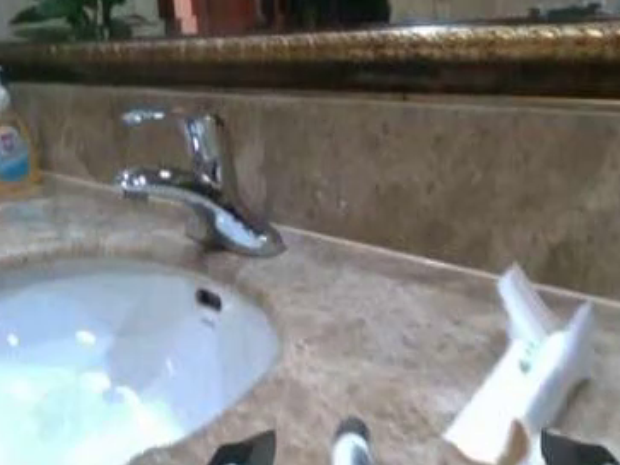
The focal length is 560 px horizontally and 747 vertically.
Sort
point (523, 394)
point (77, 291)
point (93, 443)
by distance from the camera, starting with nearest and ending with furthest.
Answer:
point (523, 394) → point (93, 443) → point (77, 291)

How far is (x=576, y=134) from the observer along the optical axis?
453 mm

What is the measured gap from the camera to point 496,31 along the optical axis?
0.48 metres

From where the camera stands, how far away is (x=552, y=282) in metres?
0.48

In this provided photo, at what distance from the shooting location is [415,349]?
1.384 feet

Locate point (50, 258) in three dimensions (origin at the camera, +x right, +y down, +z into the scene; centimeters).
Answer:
(-30.5, 2.5, 70.1)

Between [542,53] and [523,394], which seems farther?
[542,53]

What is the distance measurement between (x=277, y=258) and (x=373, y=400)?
26.8 cm

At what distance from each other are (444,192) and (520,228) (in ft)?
0.27

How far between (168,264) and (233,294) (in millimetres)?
130

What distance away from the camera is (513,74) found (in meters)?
0.48

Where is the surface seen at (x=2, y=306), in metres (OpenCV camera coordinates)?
(-0.319, 0.059, 0.622)

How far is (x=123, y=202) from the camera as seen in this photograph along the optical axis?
90.1 cm

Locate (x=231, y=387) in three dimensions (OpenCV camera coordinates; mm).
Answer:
(-62, 93, 451)

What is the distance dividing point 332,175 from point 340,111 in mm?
56

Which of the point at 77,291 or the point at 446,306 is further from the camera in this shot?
the point at 77,291

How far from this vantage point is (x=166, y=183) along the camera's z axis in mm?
601

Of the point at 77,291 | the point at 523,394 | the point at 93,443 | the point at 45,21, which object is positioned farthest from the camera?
the point at 45,21

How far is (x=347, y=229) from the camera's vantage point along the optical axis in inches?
25.21

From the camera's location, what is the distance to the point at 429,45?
20.75 inches

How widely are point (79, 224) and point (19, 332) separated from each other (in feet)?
0.80

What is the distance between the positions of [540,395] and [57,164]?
1010 mm

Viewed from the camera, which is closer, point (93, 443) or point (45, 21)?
point (93, 443)
